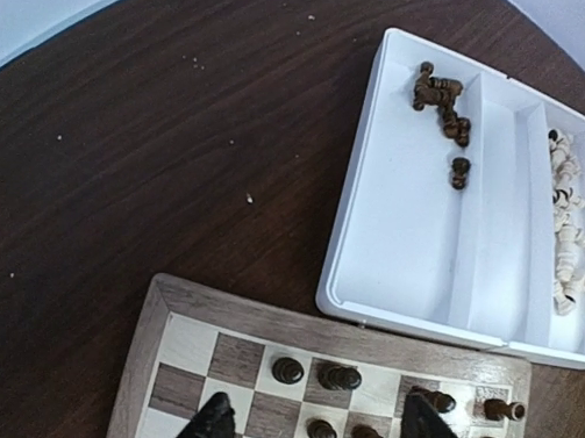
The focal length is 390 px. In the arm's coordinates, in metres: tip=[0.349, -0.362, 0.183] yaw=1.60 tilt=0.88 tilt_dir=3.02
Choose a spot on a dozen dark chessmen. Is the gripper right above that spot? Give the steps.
Dozen dark chessmen: at (335, 378)
Where the gripper would land: (275, 395)
Gap right in the picture ≈ 0.034 m
Gap up in the picture ≈ 0.012 m
Picture right, in the arm's axes = (cos(yaw), sin(yaw)) = (cos(1.60), sin(1.60)) = (-0.029, 1.000)
Picture up, in the arm's axes = (-sin(yaw), cos(yaw)) = (-1.000, -0.029)
Move = gap right × picture right + gap up × picture up = 0.034 × (-0.029, 1.000) + 0.012 × (-1.000, -0.029) = (-0.013, 0.034) m
New position = tip + move = (0.349, -0.362) + (-0.013, 0.034) = (0.336, -0.328) m
Length of the move = √((-0.013)² + 0.034²) = 0.036 m
Lined up (within 0.02 m)? 0.036 ≥ 0.02, so no
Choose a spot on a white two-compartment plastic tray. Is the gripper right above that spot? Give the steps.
White two-compartment plastic tray: at (436, 261)
Where the gripper would land: (275, 395)
Gap right in the picture ≈ 0.126 m
Gap up in the picture ≈ 0.101 m
Picture right, in the arm's axes = (cos(yaw), sin(yaw)) = (cos(1.60), sin(1.60)) = (-0.029, 1.000)
Picture up, in the arm's axes = (-sin(yaw), cos(yaw)) = (-1.000, -0.029)
Move = gap right × picture right + gap up × picture up = 0.126 × (-0.029, 1.000) + 0.101 × (-1.000, -0.029) = (-0.105, 0.123) m
New position = tip + move = (0.349, -0.362) + (-0.105, 0.123) = (0.244, -0.239) m
Length of the move = √((-0.105)² + 0.123²) = 0.162 m
Lined up (within 0.02 m)? 0.162 ≥ 0.02, so no
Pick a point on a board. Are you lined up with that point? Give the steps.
Board: at (204, 340)
Where the gripper would land: (275, 395)
Gap right in the picture ≈ -0.046 m
Gap up in the picture ≈ 0.032 m
Picture right, in the arm's axes = (cos(yaw), sin(yaw)) = (cos(1.60), sin(1.60)) = (-0.029, 1.000)
Picture up, in the arm's axes = (-sin(yaw), cos(yaw)) = (-1.000, -0.029)
Move = gap right × picture right + gap up × picture up = -0.046 × (-0.029, 1.000) + 0.032 × (-1.000, -0.029) = (-0.031, -0.047) m
New position = tip + move = (0.349, -0.362) + (-0.031, -0.047) = (0.318, -0.409) m
Length of the move = √((-0.031)² + (-0.047)²) = 0.056 m
Lined up (within 0.02 m)? 0.056 ≥ 0.02, so no
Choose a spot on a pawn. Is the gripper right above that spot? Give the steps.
Pawn: at (286, 370)
Where the gripper would land: (275, 395)
Gap right in the picture ≈ 0.006 m
Gap up in the picture ≈ 0.017 m
Picture right, in the arm's axes = (cos(yaw), sin(yaw)) = (cos(1.60), sin(1.60)) = (-0.029, 1.000)
Picture up, in the arm's axes = (-sin(yaw), cos(yaw)) = (-1.000, -0.029)
Move = gap right × picture right + gap up × picture up = 0.006 × (-0.029, 1.000) + 0.017 × (-1.000, -0.029) = (-0.017, 0.006) m
New position = tip + move = (0.349, -0.362) + (-0.017, 0.006) = (0.332, -0.356) m
Length of the move = √((-0.017)² + 0.006²) = 0.018 m
Lined up (within 0.02 m)? 0.018 < 0.02, so yes
